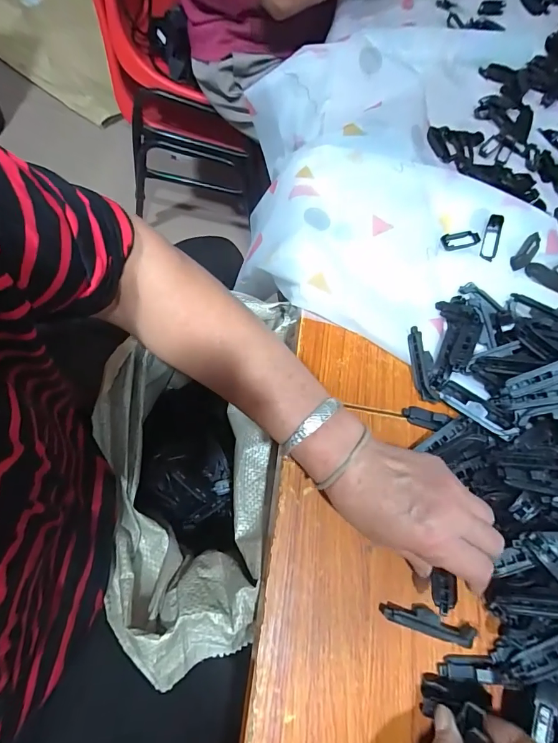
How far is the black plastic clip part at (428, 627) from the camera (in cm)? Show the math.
Edges: (380, 603), (474, 639)
Actual span ≈ 8.1 cm
Span in pixels = √((474 − 380)² + (639 − 603)²) = 101 px
Focal length ≈ 400 px
Depth = focal length × actual span / span in pixels = 400 × 8.1 / 101 = 32.1 cm
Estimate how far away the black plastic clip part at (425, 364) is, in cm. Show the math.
Edges: (415, 326), (429, 402)
Actual span ≈ 7.7 cm
Span in pixels = √((429 − 415)² + (402 − 326)²) = 77 px
Depth = focal length × actual span / span in pixels = 400 × 7.7 / 77 = 40.0 cm
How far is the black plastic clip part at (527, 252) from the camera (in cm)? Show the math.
Edges: (539, 235), (512, 269)
Actual span ≈ 5.2 cm
Span in pixels = √((539 − 512)² + (269 − 235)²) = 43 px
Depth = focal length × actual span / span in pixels = 400 × 5.2 / 43 = 48.4 cm
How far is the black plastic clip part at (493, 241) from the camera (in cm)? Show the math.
Edges: (496, 214), (486, 260)
Actual span ≈ 5.6 cm
Span in pixels = √((496 − 486)² + (260 − 214)²) = 47 px
Depth = focal length × actual span / span in pixels = 400 × 5.6 / 47 = 47.7 cm
